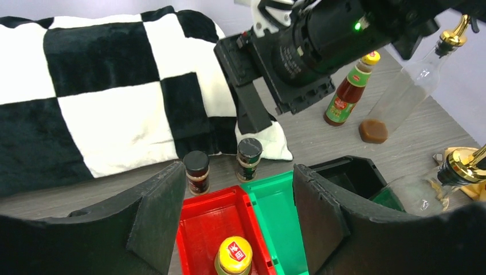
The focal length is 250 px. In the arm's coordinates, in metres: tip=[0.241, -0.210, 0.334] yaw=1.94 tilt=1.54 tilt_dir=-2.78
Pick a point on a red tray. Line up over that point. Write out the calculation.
Red tray: pixel (218, 217)
Spot straight below the gripper: (218, 270)
Error right in the picture ≈ -0.005 m
Error up in the picture ≈ 0.086 m
Picture right, in the arm's axes = (cos(yaw), sin(yaw)) = (cos(1.94), sin(1.94)) = (-0.361, 0.933)
Picture up, in the arm's axes = (-sin(yaw), cos(yaw)) = (-0.933, -0.361)
Move = error right · picture right + error up · picture up = -0.005 · (-0.361, 0.933) + 0.086 · (-0.933, -0.361) = (-0.078, -0.036) m
New position = tip + move = (0.241, -0.210) + (-0.078, -0.036) = (0.163, -0.246) m
Distance to move = √((-0.078)² + (-0.036)²) = 0.086 m
Already lined up (within 0.02 m)? 0.086 ≥ 0.02, so no
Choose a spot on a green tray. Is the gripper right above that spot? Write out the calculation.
Green tray: pixel (270, 193)
Spot straight below the gripper: (218, 270)
Error right in the picture ≈ 0.091 m
Error up in the picture ≈ 0.132 m
Picture right, in the arm's axes = (cos(yaw), sin(yaw)) = (cos(1.94), sin(1.94)) = (-0.361, 0.933)
Picture up, in the arm's axes = (-sin(yaw), cos(yaw)) = (-0.933, -0.361)
Move = error right · picture right + error up · picture up = 0.091 · (-0.361, 0.933) + 0.132 · (-0.933, -0.361) = (-0.156, 0.037) m
New position = tip + move = (0.241, -0.210) + (-0.156, 0.037) = (0.085, -0.173) m
Distance to move = √((-0.156)² + 0.037²) = 0.160 m
Lined up (within 0.02 m)? 0.160 ≥ 0.02, so no
